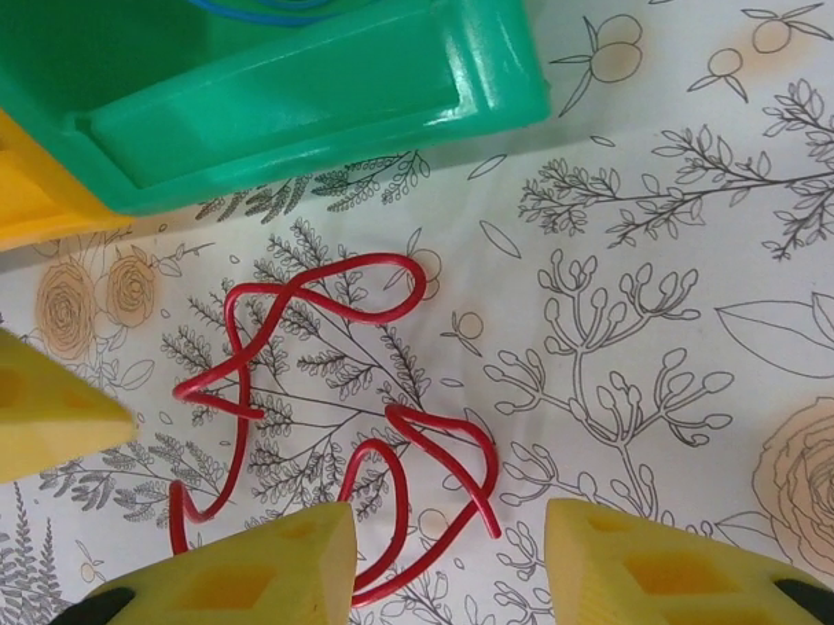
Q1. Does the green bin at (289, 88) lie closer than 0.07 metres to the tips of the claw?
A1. No

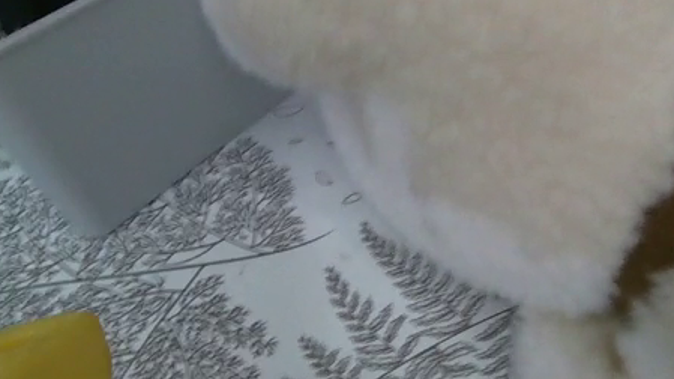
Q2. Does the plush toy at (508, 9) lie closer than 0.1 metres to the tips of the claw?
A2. Yes

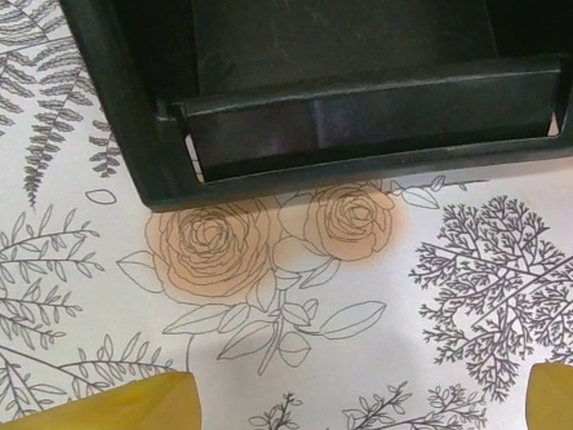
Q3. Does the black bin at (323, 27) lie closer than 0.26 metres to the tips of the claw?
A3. Yes

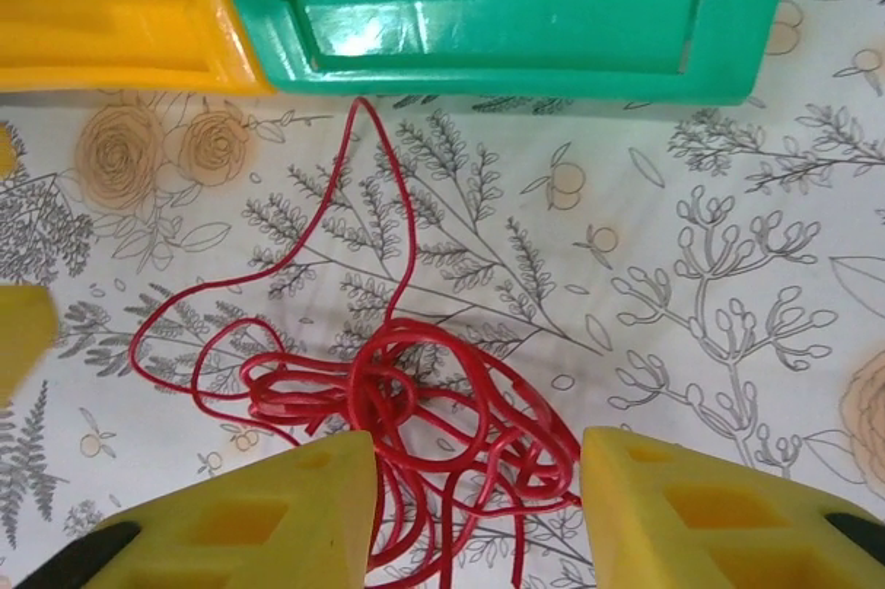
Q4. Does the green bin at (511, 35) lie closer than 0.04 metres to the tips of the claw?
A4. No

